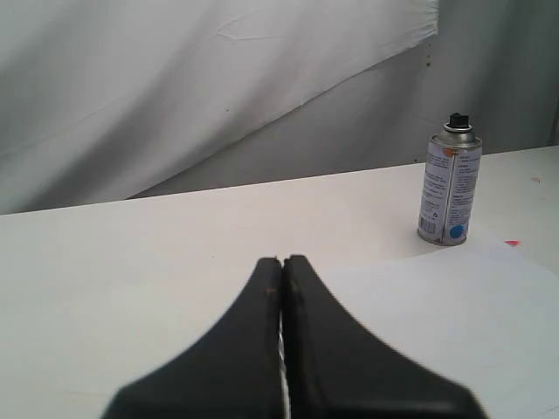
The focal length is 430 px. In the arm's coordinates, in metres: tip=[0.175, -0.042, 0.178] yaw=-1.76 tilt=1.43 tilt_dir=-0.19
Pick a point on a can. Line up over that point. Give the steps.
Can: pixel (452, 193)
Spot straight below the gripper: below the picture
Offset right in the picture ≈ 0.206 m
Offset up in the picture ≈ 0.356 m
Picture right, in the arm's axes = (cos(yaw), sin(yaw)) = (cos(-1.76), sin(-1.76)) = (-0.188, -0.982)
Picture up, in the arm's axes = (-sin(yaw), cos(yaw)) = (0.982, -0.188)
Move = offset right × picture right + offset up × picture up = 0.206 × (-0.188, -0.982) + 0.356 × (0.982, -0.188) = (0.311, -0.269) m
Target = tip + move = (0.175, -0.042) + (0.311, -0.269) = (0.486, -0.311) m
Length of the move = √(0.311² + (-0.269)²) = 0.411 m
Lined up to begin with (within 0.02 m)? 0.411 ≥ 0.02, so no
